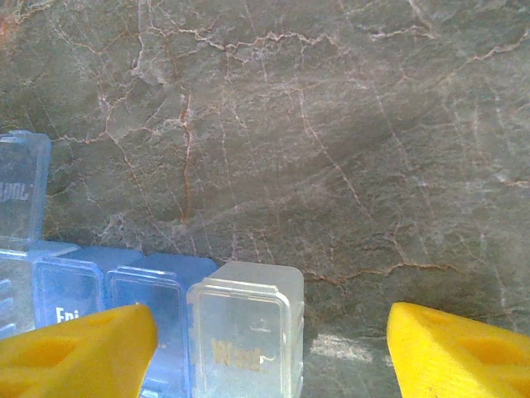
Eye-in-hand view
wrist-cam fingertip alignment to the pill box seen at [247, 306]: 0.6 cm left, 0.9 cm up
